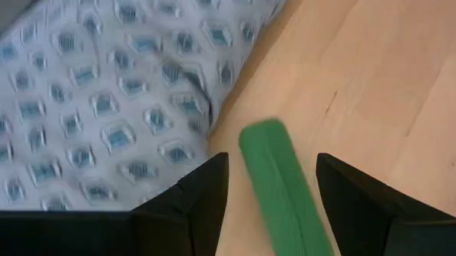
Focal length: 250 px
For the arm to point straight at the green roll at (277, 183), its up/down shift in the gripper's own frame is 4cm down.
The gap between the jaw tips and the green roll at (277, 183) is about 6cm.
